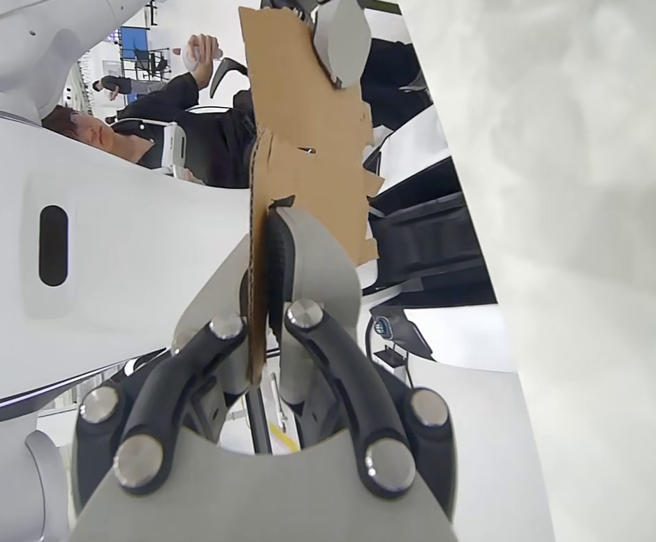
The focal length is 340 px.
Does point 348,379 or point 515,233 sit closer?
point 348,379

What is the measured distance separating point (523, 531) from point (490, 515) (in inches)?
4.63

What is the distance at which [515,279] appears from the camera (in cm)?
39.8

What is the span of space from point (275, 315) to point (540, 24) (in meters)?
0.383

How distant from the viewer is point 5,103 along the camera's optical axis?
0.912ft

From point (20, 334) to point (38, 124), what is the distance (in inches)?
9.82

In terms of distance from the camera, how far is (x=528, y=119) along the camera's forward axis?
13.57 inches

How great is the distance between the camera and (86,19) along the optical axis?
0.314 m

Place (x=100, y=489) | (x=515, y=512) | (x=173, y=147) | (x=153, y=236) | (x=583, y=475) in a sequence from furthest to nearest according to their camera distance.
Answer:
(x=515, y=512) → (x=173, y=147) → (x=583, y=475) → (x=153, y=236) → (x=100, y=489)

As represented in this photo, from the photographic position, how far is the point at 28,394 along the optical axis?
256 mm

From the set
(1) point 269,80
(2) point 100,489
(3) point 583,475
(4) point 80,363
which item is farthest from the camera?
(3) point 583,475

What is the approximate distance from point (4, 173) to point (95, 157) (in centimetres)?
8.8

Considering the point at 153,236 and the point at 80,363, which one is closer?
the point at 80,363

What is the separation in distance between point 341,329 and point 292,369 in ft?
0.057

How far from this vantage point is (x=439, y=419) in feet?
0.251

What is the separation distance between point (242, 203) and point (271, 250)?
35.6 centimetres

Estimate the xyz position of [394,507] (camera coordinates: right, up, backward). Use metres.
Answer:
(0.010, -0.039, -0.060)

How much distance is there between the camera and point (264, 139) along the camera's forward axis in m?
0.111

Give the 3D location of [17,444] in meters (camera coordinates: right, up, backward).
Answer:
(-0.290, -0.166, -0.278)

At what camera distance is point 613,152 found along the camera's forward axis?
0.957 ft

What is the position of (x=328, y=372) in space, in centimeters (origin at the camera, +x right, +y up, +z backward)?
(-0.1, -2.3, -7.9)

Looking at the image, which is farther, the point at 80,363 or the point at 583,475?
the point at 583,475

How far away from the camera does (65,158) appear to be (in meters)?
0.270
